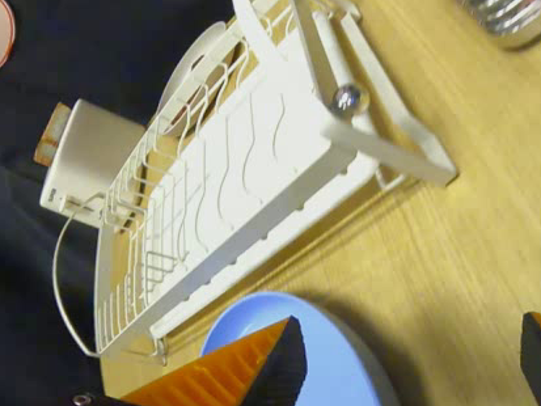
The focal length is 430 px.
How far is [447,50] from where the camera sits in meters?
0.245

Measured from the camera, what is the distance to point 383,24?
308mm

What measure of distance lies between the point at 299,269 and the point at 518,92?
0.659 ft

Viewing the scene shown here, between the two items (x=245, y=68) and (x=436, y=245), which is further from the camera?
(x=245, y=68)

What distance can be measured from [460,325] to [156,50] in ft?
2.577

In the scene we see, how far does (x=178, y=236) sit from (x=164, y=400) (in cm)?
39.8

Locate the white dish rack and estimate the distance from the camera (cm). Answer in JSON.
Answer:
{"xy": [249, 168], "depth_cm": 40.2}

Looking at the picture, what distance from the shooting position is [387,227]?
0.250 m

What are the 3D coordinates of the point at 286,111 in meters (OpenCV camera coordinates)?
(0.012, -0.092, 0.376)

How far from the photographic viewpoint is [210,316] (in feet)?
1.324

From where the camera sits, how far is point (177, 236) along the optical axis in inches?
19.46

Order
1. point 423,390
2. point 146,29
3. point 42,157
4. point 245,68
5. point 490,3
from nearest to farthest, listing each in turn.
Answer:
1. point 490,3
2. point 423,390
3. point 245,68
4. point 42,157
5. point 146,29

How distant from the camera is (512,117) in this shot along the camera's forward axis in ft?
0.634

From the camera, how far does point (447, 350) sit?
19.4 cm

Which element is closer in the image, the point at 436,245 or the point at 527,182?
the point at 527,182

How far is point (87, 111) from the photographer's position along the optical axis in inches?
26.24

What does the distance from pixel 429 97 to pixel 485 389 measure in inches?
7.82

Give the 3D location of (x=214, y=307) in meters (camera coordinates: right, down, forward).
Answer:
(-0.059, 0.113, 0.402)
